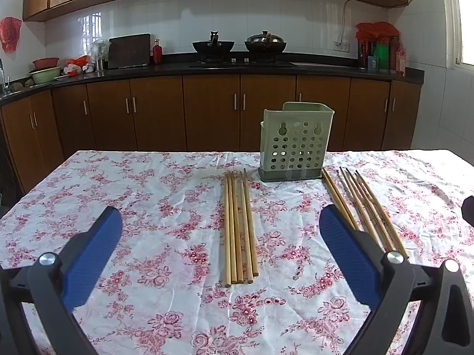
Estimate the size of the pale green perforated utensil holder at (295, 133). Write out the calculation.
Actual size ≈ 15.9 cm
Opposite edges: (294, 180), (298, 102)
Size in pixels = √((298 − 294)² + (180 − 102)²) = 78 px
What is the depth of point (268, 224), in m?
0.342
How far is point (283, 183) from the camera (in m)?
0.455
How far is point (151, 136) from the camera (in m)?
1.698
